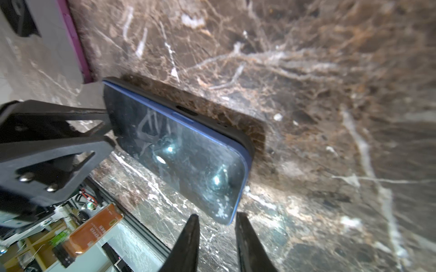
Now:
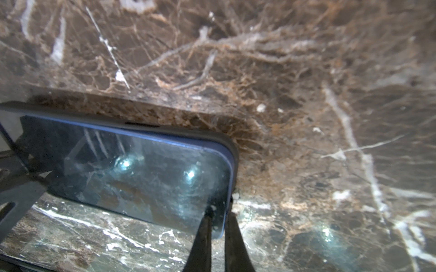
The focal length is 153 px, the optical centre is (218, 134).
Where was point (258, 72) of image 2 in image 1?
[279, 85]
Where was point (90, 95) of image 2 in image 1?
[154, 82]
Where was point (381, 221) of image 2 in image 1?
[398, 267]
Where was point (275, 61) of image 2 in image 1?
[295, 78]
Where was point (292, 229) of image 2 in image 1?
[294, 236]
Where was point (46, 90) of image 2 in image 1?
[130, 75]
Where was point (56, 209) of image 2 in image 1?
[123, 157]
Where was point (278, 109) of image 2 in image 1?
[294, 122]
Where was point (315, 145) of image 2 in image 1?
[326, 164]
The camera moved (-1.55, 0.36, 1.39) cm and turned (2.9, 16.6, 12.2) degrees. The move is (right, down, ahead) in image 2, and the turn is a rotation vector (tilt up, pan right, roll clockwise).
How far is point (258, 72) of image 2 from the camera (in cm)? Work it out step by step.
Match in image 1: (279, 85)
Lens distortion: small
Corrected for the turn = (279, 85) rotated by (-2.9, -16.6, -12.2) degrees = (222, 90)
Disparity in x = 222 - 258 = -36 px
Pixels from centre = 222 - 218 = 4 px
Depth = (focal length * move right - pixels from centre * move ahead) / disparity = (153 * (-1.55) - 4 * 1.39) / (-36) = (-237.15 - 5.56) / (-36) = -242.71 / (-36) = 6.7 cm
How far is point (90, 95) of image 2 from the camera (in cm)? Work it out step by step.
Match in image 1: (154, 82)
Lens distortion: small
Corrected for the turn = (154, 82) rotated by (-2.9, -16.6, -12.2) degrees = (83, 104)
Disparity in y = 104 - 95 = 9 px, too small to triangulate
Depth by eye: about 8.7 cm
